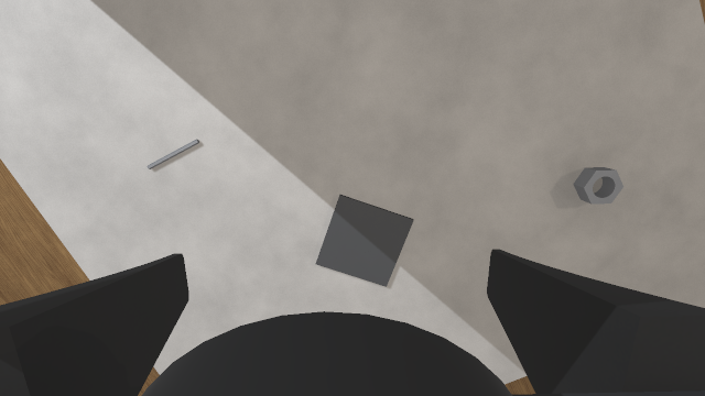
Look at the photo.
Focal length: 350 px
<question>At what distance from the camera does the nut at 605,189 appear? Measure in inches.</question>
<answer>Maybe 10.7 in.</answer>
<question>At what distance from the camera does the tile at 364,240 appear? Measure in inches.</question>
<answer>Maybe 11.2 in.</answer>
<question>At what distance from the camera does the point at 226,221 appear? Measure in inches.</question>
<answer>Maybe 11.2 in.</answer>
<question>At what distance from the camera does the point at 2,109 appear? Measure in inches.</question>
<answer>Maybe 10.4 in.</answer>
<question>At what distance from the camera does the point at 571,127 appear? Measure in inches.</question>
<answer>Maybe 10.4 in.</answer>
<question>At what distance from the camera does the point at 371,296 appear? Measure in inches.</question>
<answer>Maybe 11.8 in.</answer>
